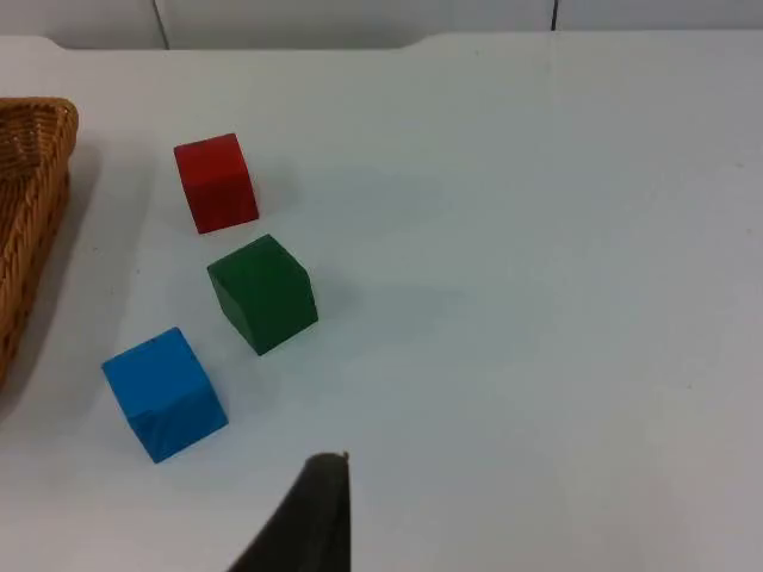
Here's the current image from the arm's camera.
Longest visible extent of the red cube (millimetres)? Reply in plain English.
Approximately 69 millimetres.
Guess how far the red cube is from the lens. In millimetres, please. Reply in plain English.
I'd say 536 millimetres.
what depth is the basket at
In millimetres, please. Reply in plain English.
592 millimetres from the camera.
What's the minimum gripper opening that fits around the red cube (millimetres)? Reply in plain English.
It's about 47 millimetres across.
